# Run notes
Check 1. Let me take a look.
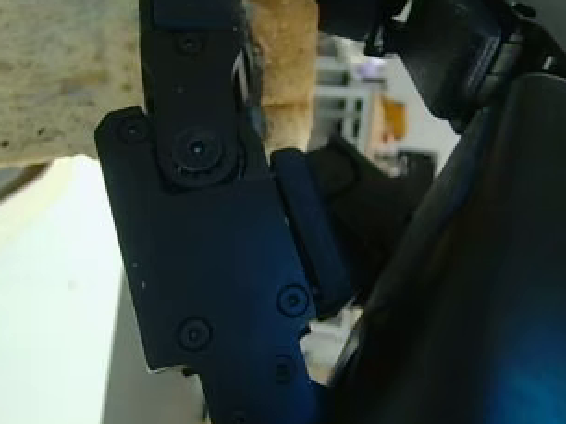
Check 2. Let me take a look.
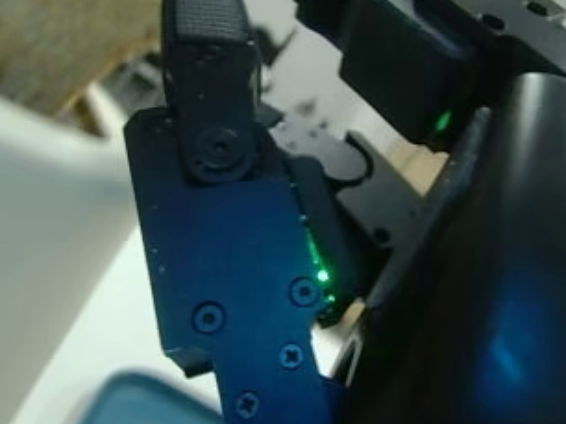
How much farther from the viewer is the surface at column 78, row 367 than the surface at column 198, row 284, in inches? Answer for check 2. 10.6 inches
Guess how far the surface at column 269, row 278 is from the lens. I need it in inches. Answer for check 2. 3.0 inches
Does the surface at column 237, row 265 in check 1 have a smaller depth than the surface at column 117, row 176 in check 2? yes
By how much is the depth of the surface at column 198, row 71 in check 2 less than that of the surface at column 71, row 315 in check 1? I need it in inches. 18.6 inches
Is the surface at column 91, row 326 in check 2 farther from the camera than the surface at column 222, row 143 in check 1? yes
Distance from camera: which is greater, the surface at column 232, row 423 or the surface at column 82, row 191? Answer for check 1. the surface at column 82, row 191
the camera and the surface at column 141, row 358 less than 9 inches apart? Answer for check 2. no
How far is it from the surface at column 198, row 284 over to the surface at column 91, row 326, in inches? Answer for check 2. 13.4 inches
